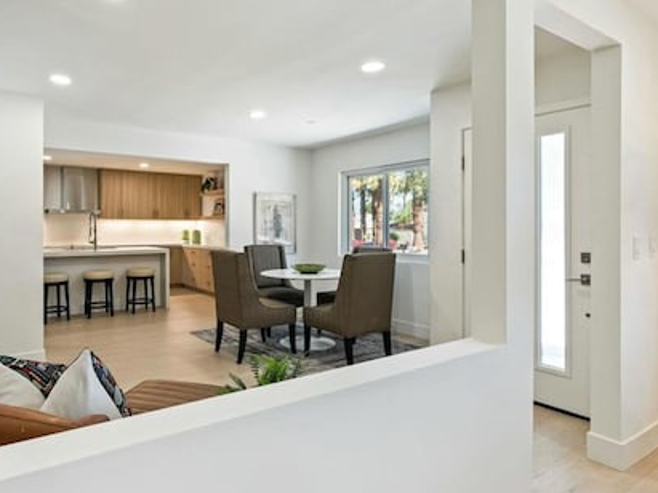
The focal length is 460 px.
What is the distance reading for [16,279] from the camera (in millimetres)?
3846

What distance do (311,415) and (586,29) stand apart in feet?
7.58

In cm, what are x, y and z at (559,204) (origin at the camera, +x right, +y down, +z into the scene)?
(155, -31, 344)

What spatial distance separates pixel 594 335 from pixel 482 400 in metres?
1.35

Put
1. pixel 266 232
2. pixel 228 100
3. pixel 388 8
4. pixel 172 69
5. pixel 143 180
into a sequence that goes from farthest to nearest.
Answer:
pixel 143 180, pixel 266 232, pixel 228 100, pixel 172 69, pixel 388 8

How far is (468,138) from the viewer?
4.23 m

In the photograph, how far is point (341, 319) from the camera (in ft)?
12.9

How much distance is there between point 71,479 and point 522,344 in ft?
5.72

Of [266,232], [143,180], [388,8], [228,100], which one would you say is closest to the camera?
[388,8]

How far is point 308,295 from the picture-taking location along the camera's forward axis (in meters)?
4.51

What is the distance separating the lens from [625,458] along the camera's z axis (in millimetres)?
2787

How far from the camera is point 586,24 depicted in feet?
7.79

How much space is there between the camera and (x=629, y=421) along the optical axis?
2859 mm

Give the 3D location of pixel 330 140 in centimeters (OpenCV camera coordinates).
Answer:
(-1, -148, 632)

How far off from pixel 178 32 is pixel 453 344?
2335mm

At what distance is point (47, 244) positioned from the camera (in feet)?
23.1

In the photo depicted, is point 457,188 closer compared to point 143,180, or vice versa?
point 457,188

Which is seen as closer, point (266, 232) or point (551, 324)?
point (551, 324)

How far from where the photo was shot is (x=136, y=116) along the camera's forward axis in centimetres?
465

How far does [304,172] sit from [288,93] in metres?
2.92

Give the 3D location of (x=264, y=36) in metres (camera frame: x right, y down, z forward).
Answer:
(-0.41, -1.33, 2.79)

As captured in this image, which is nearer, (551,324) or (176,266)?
(551,324)

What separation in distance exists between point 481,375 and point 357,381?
637 mm
